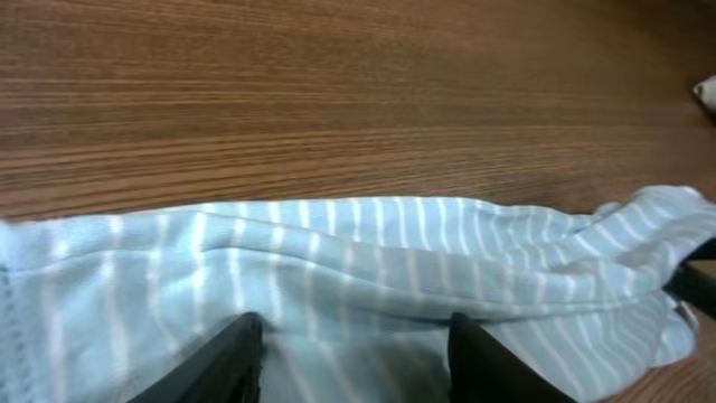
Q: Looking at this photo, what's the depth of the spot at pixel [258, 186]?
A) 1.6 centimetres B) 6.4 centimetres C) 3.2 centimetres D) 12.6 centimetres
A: D) 12.6 centimetres
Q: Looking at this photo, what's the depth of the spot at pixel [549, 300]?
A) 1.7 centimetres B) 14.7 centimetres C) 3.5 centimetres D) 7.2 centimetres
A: B) 14.7 centimetres
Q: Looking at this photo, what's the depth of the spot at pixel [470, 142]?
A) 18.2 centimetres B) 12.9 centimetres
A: A) 18.2 centimetres
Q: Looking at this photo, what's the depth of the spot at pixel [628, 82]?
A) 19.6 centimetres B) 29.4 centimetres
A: B) 29.4 centimetres
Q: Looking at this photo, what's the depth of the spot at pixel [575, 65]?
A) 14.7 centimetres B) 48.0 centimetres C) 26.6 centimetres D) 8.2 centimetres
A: C) 26.6 centimetres
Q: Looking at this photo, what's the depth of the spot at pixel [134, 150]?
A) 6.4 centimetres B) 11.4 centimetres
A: B) 11.4 centimetres
